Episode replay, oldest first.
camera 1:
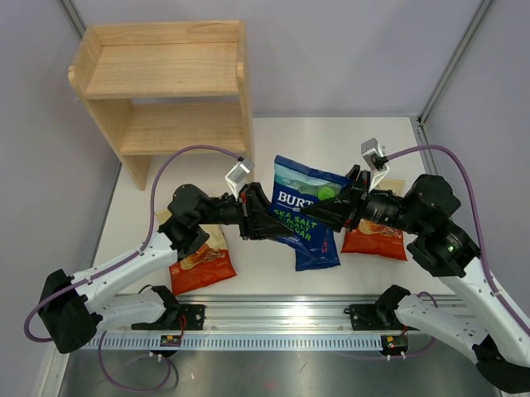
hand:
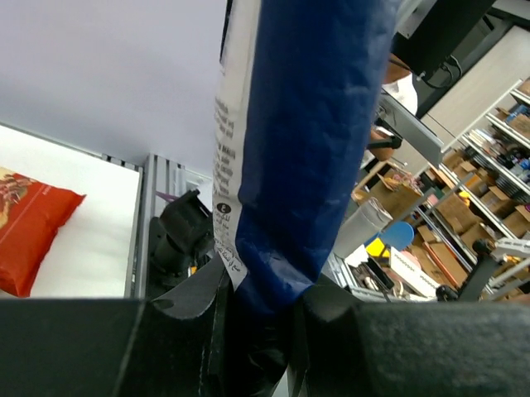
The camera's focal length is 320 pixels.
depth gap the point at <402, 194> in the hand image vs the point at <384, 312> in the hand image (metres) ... 2.67
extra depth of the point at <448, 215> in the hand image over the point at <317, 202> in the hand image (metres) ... 3.14
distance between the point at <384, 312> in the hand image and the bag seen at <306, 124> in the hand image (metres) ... 0.04
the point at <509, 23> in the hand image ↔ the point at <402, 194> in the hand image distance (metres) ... 2.21
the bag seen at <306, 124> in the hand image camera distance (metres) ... 0.06
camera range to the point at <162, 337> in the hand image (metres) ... 0.04
